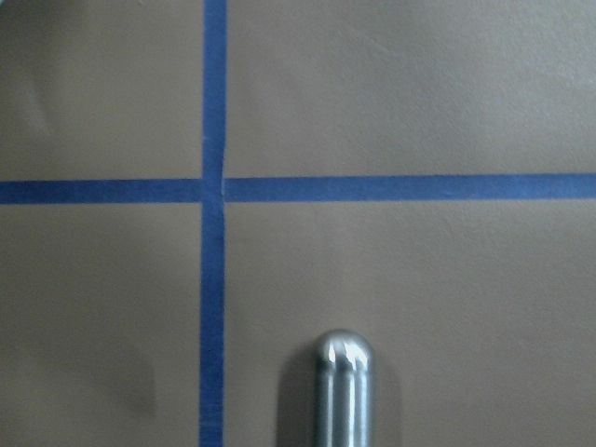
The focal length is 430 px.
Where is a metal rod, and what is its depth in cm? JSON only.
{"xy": [345, 391], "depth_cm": 15.0}
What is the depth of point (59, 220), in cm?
17.7
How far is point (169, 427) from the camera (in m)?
0.171
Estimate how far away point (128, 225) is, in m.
0.175
